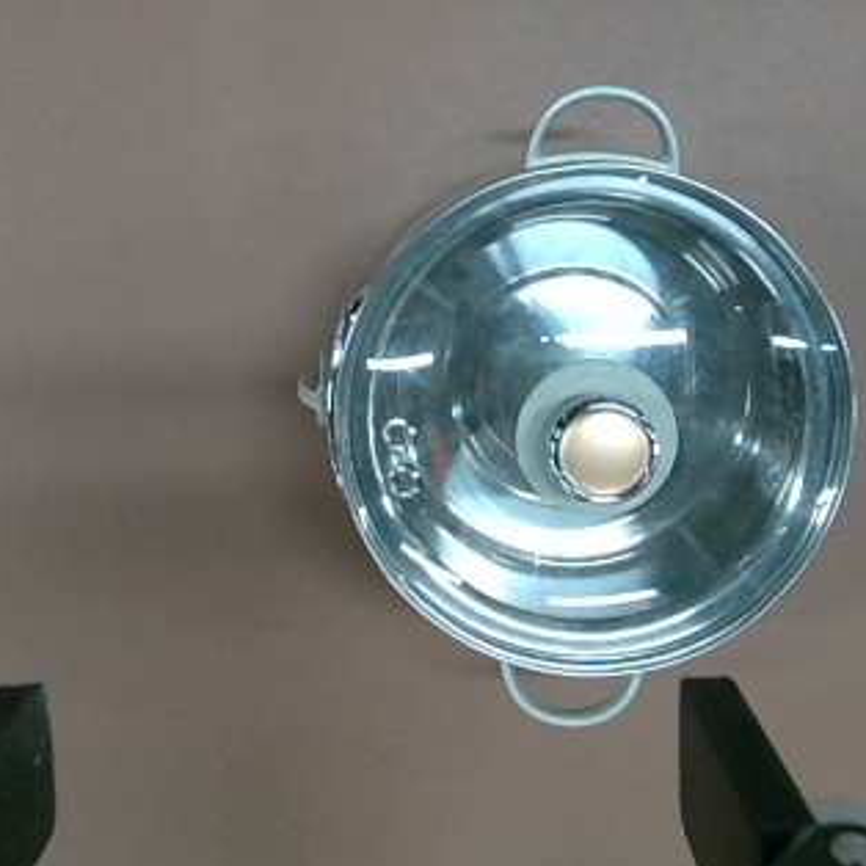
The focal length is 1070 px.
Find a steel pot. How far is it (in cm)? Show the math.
Location: (580, 395)
Edge pixels: (403, 591), (783, 242)
Size in the image = √((783 − 403)² + (591 − 242)²) = 516 px
Physical size ≈ 24.6 cm
Distance = focal length × physical size ÷ size in the image = 1070 × 24.6 ÷ 516 = 51.0 cm
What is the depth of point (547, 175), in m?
0.499
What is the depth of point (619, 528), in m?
0.574
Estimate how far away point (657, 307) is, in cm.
58.3
